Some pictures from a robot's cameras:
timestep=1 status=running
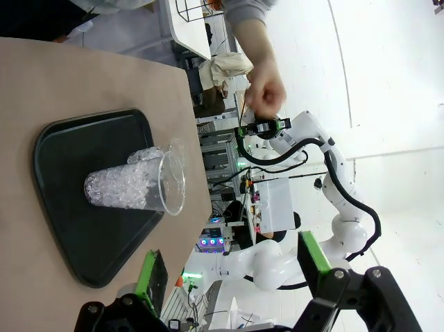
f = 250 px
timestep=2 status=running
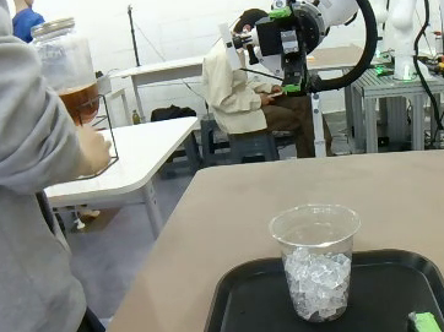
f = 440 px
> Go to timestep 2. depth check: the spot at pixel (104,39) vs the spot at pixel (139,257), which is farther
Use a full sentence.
For the spot at pixel (104,39) versus the spot at pixel (139,257), the deeper object is the spot at pixel (104,39).
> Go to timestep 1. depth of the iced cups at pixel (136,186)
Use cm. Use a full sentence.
The range from the camera to the iced cups at pixel (136,186) is 33 centimeters.
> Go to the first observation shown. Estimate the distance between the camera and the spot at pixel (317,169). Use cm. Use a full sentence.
The distance from the camera to the spot at pixel (317,169) comes out to 388 centimeters.
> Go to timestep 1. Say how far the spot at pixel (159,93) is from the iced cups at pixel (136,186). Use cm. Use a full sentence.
The estimated distance from the iced cups at pixel (136,186) to the spot at pixel (159,93) is 42 centimeters.
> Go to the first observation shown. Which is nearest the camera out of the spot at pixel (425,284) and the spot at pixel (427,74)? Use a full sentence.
Between the spot at pixel (425,284) and the spot at pixel (427,74), the lens is nearest to the spot at pixel (425,284).
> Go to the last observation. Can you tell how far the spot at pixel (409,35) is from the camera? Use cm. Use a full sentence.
Seen from the camera, the spot at pixel (409,35) lies at a depth of 211 centimeters.
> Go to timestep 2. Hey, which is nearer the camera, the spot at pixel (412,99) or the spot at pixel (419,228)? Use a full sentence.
Looking at the spot at pixel (412,99) and the spot at pixel (419,228), what sits nearer the lens is the spot at pixel (419,228).
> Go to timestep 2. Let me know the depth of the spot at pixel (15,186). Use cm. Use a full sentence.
The camera is separated from the spot at pixel (15,186) by 45 centimeters.
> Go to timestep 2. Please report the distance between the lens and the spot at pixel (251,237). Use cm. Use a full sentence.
The distance from the camera to the spot at pixel (251,237) is 64 centimeters.
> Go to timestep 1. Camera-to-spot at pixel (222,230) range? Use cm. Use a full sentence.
The estimated depth of the spot at pixel (222,230) from the camera is 275 centimeters.
